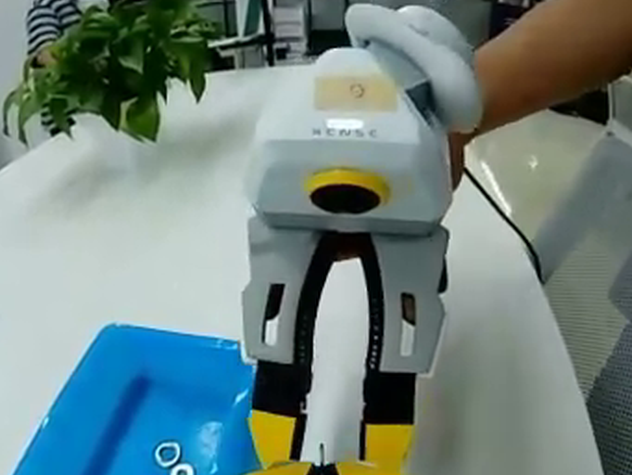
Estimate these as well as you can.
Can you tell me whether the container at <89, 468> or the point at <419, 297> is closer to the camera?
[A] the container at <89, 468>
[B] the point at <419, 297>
B

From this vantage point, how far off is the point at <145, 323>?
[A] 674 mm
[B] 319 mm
B

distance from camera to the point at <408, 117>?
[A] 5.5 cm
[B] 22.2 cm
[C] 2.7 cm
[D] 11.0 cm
D

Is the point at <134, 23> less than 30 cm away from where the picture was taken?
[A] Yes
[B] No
B

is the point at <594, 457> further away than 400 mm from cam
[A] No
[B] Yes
A

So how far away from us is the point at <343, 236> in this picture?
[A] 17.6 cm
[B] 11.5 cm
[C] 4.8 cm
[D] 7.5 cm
A

